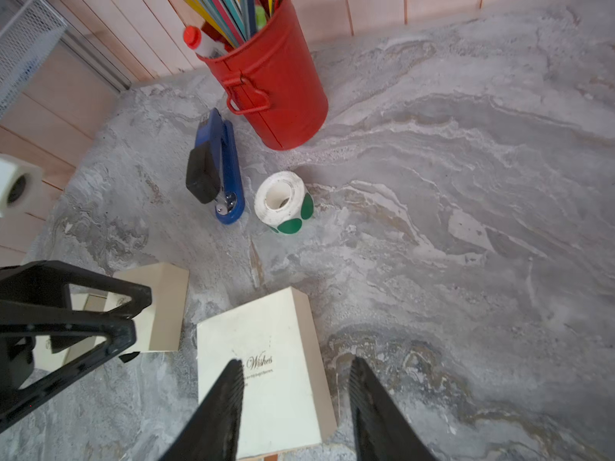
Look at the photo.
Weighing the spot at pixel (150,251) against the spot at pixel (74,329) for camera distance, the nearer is the spot at pixel (74,329).
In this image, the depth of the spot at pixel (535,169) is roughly 20.1 cm.
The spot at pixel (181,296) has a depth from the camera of 28.0 cm.
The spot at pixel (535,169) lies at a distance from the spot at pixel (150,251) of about 41.1 cm.
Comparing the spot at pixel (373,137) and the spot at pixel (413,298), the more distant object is the spot at pixel (373,137).
